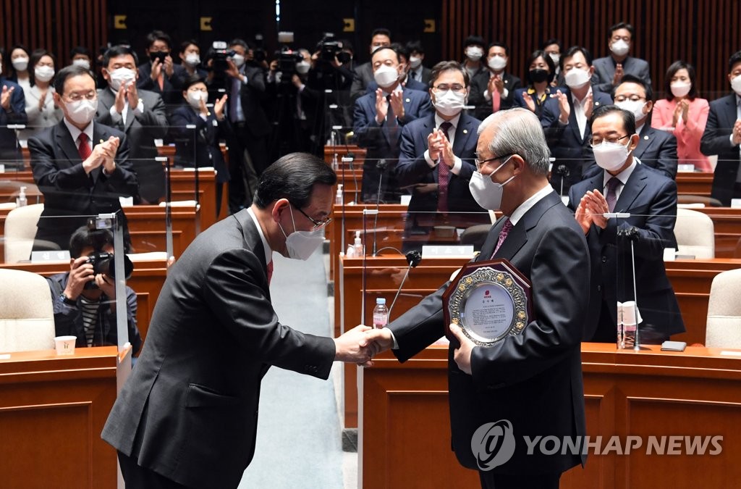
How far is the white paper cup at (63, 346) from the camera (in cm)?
284.8
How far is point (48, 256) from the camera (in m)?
3.543
